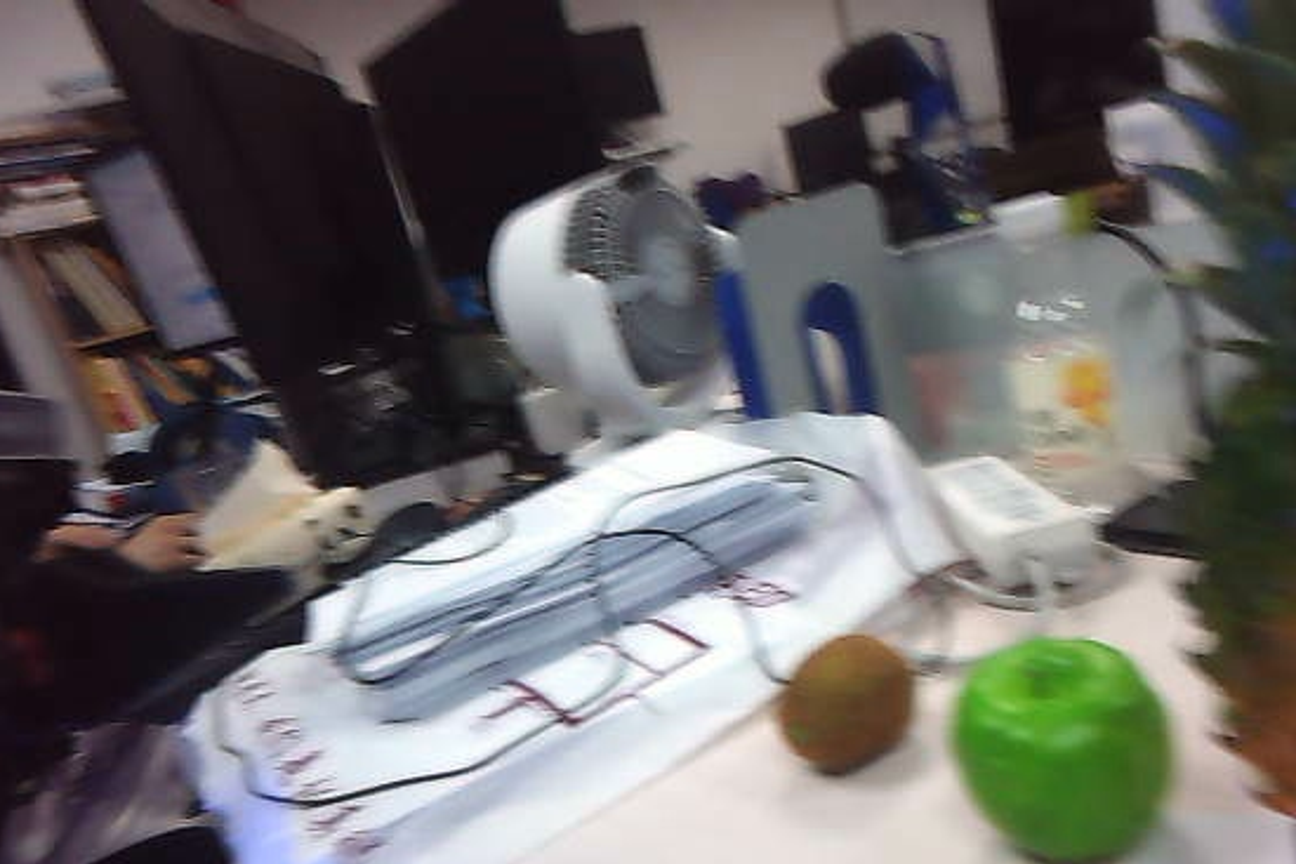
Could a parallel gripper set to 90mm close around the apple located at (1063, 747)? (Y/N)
Y
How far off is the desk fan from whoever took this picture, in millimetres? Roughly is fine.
958
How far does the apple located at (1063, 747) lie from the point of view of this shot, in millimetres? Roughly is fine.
367
